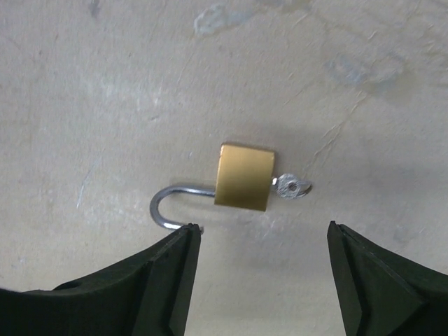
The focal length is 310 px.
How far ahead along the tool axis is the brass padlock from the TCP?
1.3 inches.
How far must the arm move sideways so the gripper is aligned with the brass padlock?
Left by 0.5 inches.
